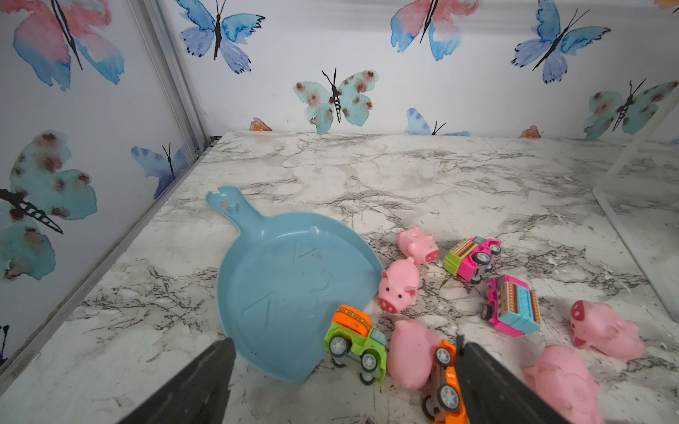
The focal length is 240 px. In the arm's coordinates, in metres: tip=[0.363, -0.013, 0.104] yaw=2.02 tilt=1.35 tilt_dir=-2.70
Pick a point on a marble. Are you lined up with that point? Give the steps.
Marble: pixel (505, 189)
Where the gripper would land, going straight down: (339, 418)
Offset right in the image ≈ 0.241 m
Offset up in the image ≈ 0.249 m
Image right, in the arm's axes = (cos(yaw), sin(yaw)) = (cos(2.02), sin(2.02)) = (-0.434, 0.901)
Image up, in the arm's axes = (-sin(yaw), cos(yaw)) = (-0.901, -0.434)
Move = offset right · image right + offset up · image up = 0.241 · (-0.434, 0.901) + 0.249 · (-0.901, -0.434) = (-0.329, 0.109) m
New position = tip + move = (0.363, -0.013) + (-0.329, 0.109) = (0.034, 0.096) m
Distance to move = √((-0.329)² + 0.109²) = 0.347 m
Lined up (within 0.02 m)? 0.347 ≥ 0.02, so no
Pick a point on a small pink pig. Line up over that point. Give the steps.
Small pink pig: pixel (604, 331)
Where the gripper would land, going straight down: (339, 418)
Offset right in the image ≈ 0.201 m
Offset up in the image ≈ 0.044 m
Image right, in the arm's axes = (cos(yaw), sin(yaw)) = (cos(2.02), sin(2.02)) = (-0.434, 0.901)
Image up, in the arm's axes = (-sin(yaw), cos(yaw)) = (-0.901, -0.434)
Move = offset right · image right + offset up · image up = 0.201 · (-0.434, 0.901) + 0.044 · (-0.901, -0.434) = (-0.127, 0.162) m
New position = tip + move = (0.363, -0.013) + (-0.127, 0.162) = (0.236, 0.149) m
Distance to move = √((-0.127)² + 0.162²) = 0.206 m
Lined up already (within 0.02 m)? 0.206 ≥ 0.02, so no
